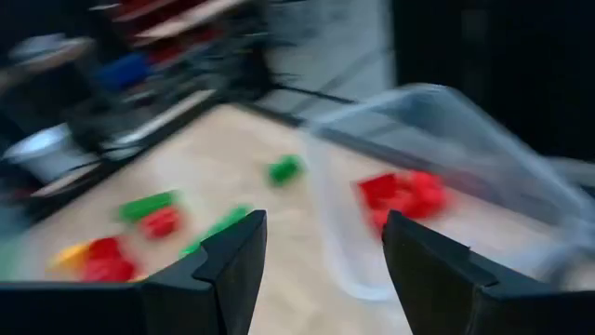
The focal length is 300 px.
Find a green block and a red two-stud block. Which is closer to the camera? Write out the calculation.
Green block: at (133, 210), depth ≈ 58.2 cm
Red two-stud block: at (160, 223), depth ≈ 52.7 cm
Depths: 52.7 < 58.2
Closer: red two-stud block
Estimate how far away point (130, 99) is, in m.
3.478
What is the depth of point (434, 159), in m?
0.426
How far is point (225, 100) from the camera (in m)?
0.911
